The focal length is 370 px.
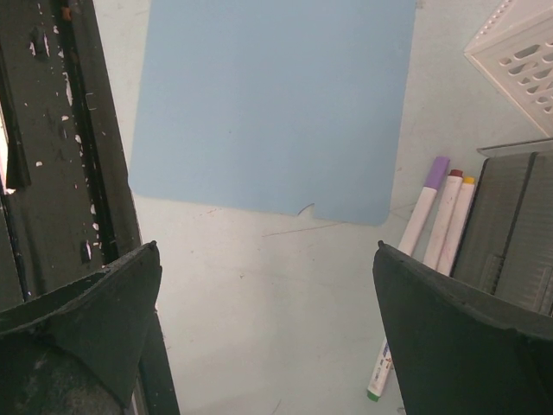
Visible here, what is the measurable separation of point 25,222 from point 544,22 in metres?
0.400

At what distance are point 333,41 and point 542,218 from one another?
0.208 metres

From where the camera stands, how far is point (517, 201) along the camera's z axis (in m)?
0.289

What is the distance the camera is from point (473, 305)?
0.085m

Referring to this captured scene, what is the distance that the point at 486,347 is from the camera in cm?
7.2

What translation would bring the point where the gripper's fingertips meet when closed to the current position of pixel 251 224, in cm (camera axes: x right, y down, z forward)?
(-1.7, -0.3, 15.6)

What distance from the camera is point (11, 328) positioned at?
0.067 m

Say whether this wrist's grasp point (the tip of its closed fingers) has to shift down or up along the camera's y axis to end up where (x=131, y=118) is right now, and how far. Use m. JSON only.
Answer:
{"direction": "up", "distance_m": 0.086}

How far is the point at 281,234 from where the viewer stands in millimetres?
311

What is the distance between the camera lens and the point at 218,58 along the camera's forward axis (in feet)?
0.964

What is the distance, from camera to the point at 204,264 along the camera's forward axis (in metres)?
0.300

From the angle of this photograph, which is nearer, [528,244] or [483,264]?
[528,244]

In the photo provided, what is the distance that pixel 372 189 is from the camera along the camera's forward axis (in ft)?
1.068

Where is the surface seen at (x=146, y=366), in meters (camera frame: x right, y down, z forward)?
(-0.106, 0.129, 0.299)

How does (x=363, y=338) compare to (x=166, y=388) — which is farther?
(x=363, y=338)

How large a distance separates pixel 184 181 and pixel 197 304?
99 mm

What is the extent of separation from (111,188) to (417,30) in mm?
290

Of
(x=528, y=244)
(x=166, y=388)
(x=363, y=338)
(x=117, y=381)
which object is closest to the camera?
(x=117, y=381)

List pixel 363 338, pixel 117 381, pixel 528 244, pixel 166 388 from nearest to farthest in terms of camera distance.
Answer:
pixel 117 381, pixel 528 244, pixel 166 388, pixel 363 338

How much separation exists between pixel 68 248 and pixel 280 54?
22.4cm

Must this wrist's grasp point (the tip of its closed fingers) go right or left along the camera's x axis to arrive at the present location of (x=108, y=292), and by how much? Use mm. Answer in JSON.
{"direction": "left", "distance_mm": 41}

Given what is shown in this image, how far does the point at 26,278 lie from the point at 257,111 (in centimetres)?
21.6

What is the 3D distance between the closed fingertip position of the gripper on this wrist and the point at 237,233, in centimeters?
15.7

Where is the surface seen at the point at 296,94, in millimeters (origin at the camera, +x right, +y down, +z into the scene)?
(17, -93, 308)

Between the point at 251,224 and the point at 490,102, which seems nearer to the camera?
the point at 251,224

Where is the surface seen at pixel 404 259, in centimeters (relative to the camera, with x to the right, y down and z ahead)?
(4.1, 1.7, 12.1)

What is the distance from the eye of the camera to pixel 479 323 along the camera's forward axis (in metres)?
0.075
